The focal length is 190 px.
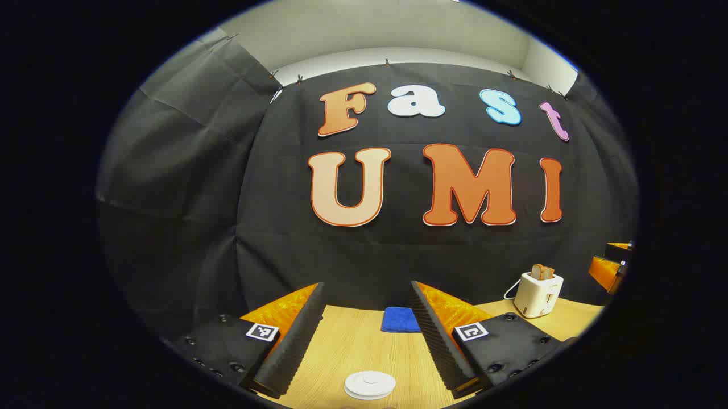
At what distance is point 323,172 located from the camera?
65.7 centimetres

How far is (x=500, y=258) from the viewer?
0.490 meters

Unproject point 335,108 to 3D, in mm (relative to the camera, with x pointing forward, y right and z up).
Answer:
(679, -129, 490)

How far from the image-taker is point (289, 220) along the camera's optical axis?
2.160 ft

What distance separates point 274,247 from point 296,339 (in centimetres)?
67.6

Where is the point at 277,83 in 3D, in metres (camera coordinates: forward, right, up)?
(0.757, -0.535, 0.854)

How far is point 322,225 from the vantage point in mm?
643

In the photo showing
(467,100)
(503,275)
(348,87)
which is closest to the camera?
(503,275)

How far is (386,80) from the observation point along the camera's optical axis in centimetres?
65.9

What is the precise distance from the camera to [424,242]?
0.563 metres

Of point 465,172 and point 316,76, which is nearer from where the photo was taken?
point 465,172

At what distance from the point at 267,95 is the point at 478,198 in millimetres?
1161

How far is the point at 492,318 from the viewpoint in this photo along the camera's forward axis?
61 millimetres

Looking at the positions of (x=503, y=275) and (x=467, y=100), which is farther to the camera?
(x=467, y=100)

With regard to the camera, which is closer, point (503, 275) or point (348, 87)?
point (503, 275)

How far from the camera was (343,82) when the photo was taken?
0.688 meters

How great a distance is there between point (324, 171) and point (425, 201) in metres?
0.382

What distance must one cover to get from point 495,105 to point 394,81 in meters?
0.489

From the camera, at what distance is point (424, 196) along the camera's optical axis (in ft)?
1.863

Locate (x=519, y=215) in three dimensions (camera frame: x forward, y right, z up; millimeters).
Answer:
(473, 545, -32)

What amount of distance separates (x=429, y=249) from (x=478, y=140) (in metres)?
0.489

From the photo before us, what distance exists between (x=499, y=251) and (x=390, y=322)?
18.03 inches

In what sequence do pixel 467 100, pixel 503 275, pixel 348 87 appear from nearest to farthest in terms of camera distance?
pixel 503 275 → pixel 467 100 → pixel 348 87
